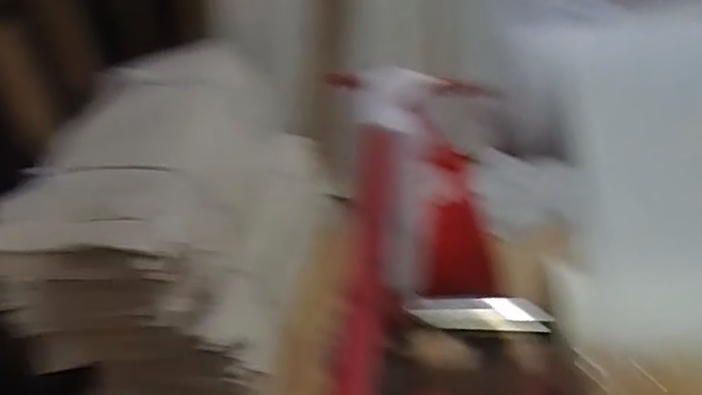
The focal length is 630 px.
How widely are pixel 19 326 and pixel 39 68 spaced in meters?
0.65

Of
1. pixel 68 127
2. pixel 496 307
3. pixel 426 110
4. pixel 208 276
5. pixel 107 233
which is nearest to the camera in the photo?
pixel 496 307

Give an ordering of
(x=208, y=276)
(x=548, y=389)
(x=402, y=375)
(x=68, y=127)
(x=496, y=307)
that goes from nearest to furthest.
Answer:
(x=548, y=389), (x=402, y=375), (x=496, y=307), (x=208, y=276), (x=68, y=127)

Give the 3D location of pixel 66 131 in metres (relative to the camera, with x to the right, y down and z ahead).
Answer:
(-0.759, -0.177, 1.733)

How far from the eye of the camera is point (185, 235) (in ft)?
4.55

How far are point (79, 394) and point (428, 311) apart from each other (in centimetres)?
116.0

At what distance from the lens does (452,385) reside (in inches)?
25.87

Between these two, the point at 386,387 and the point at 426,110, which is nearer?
the point at 386,387

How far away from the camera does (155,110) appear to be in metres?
1.78

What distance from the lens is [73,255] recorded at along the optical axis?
1.34 metres

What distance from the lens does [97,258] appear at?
1.34 m

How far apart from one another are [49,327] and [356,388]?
105.3 centimetres

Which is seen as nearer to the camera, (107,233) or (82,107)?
(107,233)

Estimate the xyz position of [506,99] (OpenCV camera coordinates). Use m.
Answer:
(0.275, -0.173, 1.092)

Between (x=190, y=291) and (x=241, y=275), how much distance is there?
0.734ft

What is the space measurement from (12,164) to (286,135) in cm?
86.3

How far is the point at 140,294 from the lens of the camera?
4.572 feet

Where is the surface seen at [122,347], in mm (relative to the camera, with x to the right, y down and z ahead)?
(-529, 348, 1495)

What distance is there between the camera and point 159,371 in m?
1.58

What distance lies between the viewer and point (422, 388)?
666 mm

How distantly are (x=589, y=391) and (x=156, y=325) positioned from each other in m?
1.10

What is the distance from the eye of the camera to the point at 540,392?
629 millimetres

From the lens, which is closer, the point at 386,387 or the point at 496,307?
the point at 386,387
